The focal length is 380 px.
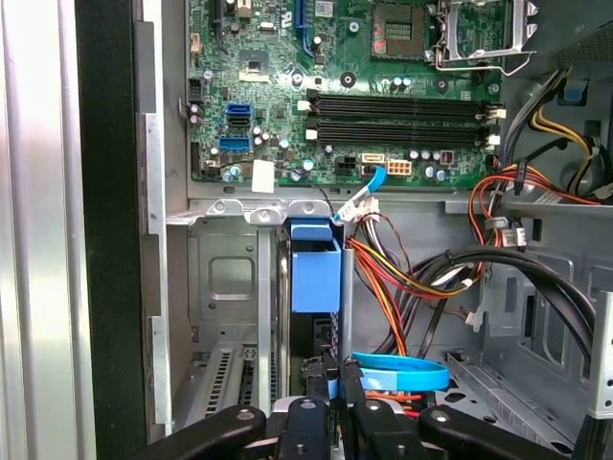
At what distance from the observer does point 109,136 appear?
0.441ft

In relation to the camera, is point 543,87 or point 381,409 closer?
point 381,409

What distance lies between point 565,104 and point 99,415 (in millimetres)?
397

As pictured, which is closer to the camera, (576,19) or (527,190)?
(576,19)

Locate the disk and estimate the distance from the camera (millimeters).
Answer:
(314, 272), 163 millimeters

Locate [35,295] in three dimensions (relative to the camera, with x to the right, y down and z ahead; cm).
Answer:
(-22.2, 5.0, 30.8)

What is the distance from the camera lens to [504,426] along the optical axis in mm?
238

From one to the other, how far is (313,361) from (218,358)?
0.146 m

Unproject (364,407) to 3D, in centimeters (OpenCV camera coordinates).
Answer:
(1.8, 5.3, 11.6)

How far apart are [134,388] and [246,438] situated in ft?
0.227

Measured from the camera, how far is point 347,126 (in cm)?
29.3

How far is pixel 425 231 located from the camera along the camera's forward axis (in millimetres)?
325

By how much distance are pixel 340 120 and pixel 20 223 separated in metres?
0.269

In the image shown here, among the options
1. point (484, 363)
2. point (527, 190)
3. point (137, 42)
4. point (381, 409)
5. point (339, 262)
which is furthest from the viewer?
point (484, 363)

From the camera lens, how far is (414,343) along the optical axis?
33.4cm

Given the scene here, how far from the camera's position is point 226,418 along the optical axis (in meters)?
0.104

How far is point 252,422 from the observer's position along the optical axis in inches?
3.92

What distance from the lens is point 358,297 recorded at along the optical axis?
1.077 ft
